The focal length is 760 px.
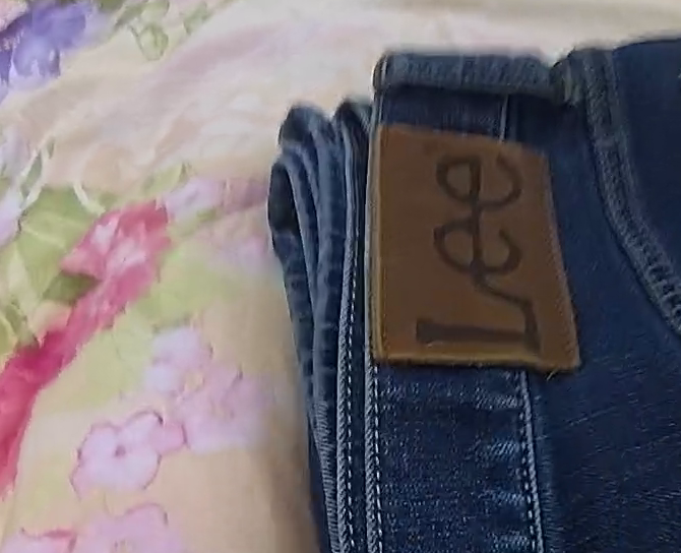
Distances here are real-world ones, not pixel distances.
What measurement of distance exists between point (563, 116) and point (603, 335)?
3.47 inches

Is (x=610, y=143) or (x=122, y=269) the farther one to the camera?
(x=122, y=269)

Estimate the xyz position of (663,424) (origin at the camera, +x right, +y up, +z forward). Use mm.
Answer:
(69, -31, 149)

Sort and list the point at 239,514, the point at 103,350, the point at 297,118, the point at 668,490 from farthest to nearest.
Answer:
1. the point at 297,118
2. the point at 103,350
3. the point at 239,514
4. the point at 668,490

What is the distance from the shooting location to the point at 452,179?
213 mm

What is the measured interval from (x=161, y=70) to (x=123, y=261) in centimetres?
13.4

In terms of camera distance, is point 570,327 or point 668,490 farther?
point 570,327

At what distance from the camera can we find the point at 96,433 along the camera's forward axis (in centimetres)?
19.7

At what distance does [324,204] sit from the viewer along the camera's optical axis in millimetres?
210

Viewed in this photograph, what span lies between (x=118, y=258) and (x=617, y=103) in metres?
0.18

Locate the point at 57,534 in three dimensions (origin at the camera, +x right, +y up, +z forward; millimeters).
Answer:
(-74, -61, 176)

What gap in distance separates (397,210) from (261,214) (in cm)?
7.1

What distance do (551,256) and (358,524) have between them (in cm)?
8.9

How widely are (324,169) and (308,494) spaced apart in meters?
0.09

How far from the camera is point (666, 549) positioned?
12.8 centimetres

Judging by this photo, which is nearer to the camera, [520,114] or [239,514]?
[239,514]

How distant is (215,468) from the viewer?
183mm

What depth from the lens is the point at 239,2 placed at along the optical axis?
0.40 m

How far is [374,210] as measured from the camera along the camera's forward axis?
205 millimetres

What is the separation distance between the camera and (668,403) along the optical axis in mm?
153

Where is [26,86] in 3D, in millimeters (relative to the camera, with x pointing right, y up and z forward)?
(-170, 106, 375)

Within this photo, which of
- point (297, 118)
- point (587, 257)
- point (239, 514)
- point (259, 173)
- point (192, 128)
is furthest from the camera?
point (192, 128)

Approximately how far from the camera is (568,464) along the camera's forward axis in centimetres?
14.8
